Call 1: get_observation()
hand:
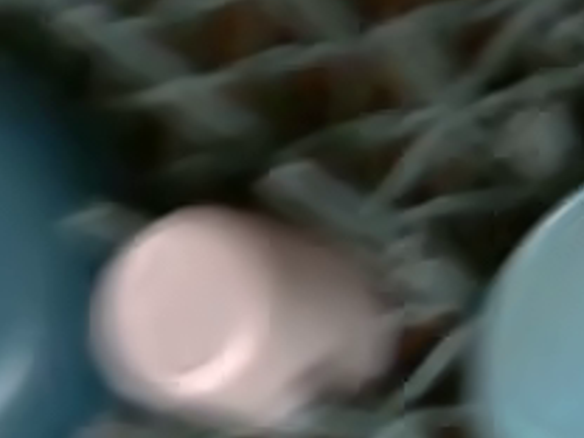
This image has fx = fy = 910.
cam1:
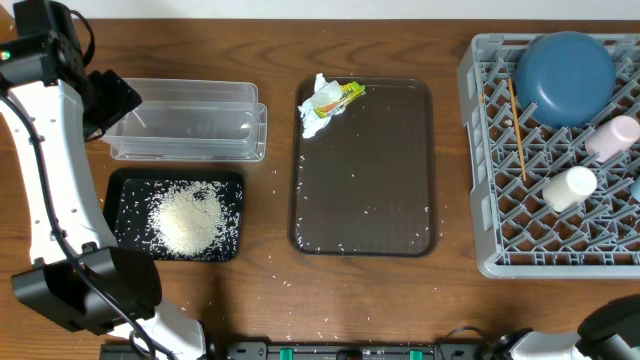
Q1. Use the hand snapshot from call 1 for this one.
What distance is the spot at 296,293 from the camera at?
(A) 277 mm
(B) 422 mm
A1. A

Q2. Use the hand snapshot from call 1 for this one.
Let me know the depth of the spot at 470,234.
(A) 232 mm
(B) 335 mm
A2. B

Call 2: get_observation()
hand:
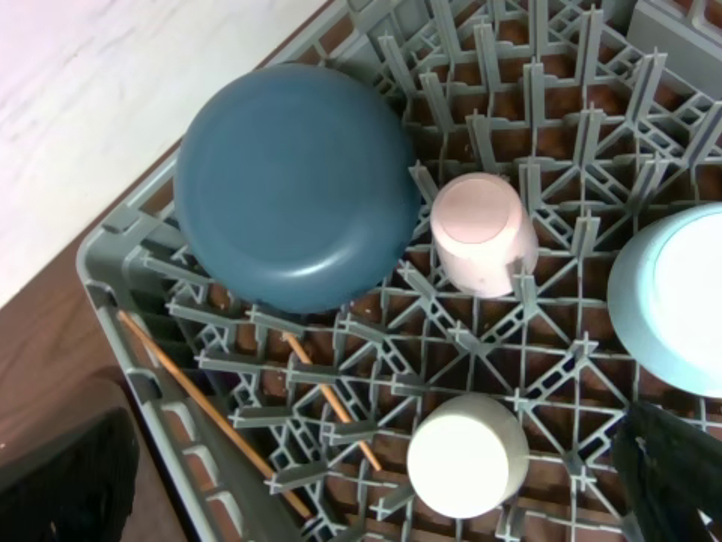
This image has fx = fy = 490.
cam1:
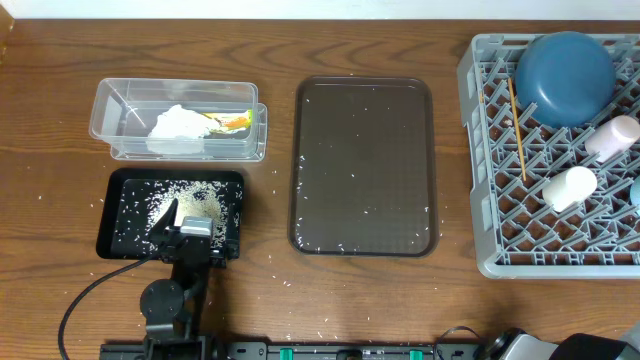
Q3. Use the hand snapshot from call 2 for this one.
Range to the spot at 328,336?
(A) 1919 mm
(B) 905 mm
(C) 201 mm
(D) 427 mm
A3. D

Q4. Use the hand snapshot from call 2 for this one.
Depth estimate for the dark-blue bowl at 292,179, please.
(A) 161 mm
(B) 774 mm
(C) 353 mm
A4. C

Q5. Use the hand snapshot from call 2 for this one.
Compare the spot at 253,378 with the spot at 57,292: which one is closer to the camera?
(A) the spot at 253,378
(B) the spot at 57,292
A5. A

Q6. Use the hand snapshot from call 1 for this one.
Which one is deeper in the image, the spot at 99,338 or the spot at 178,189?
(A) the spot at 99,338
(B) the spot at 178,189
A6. B

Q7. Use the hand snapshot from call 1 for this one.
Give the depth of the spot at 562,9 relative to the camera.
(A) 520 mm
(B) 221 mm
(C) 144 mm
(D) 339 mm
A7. D

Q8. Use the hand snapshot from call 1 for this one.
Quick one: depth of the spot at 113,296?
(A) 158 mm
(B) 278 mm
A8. B

